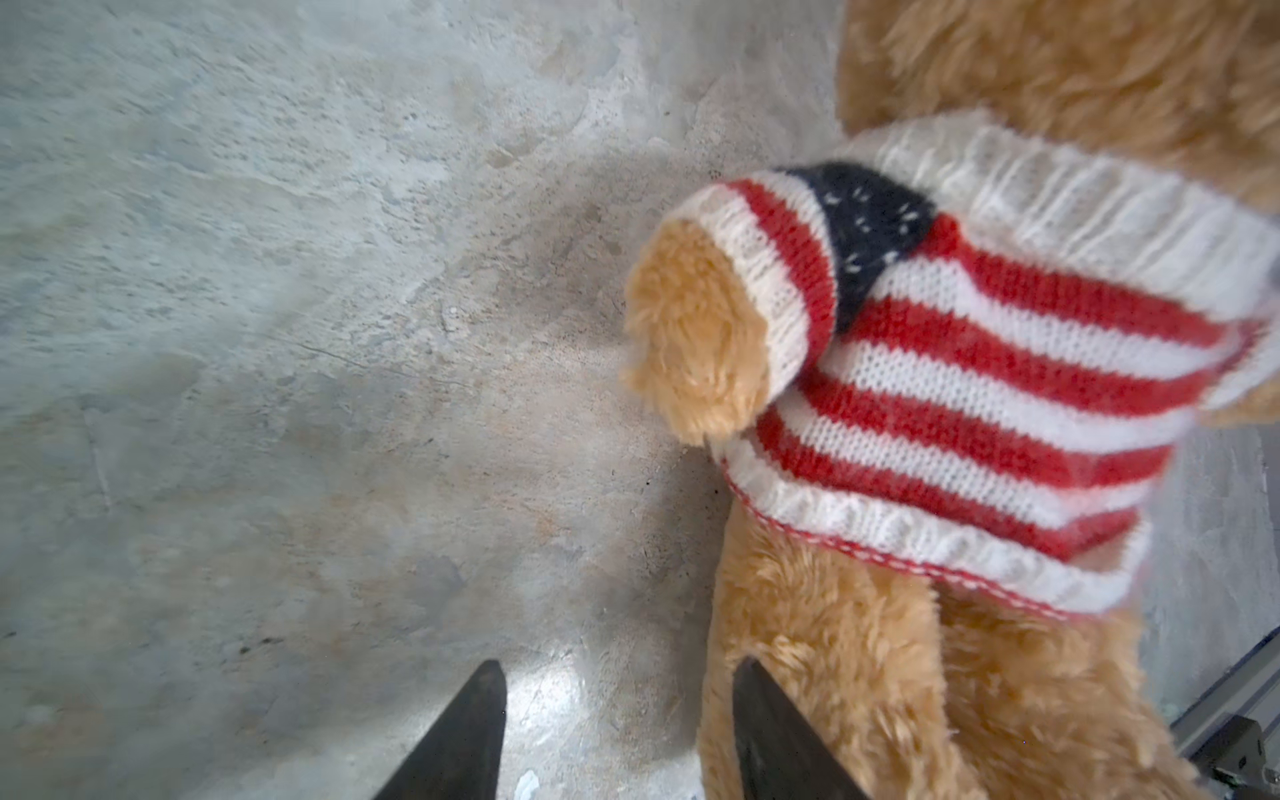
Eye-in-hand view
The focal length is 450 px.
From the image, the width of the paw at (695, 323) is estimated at 0.030 metres.
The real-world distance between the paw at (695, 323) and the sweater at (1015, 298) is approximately 0.069 metres.
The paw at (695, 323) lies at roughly 0.090 metres from the camera.
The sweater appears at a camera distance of 0.094 metres.
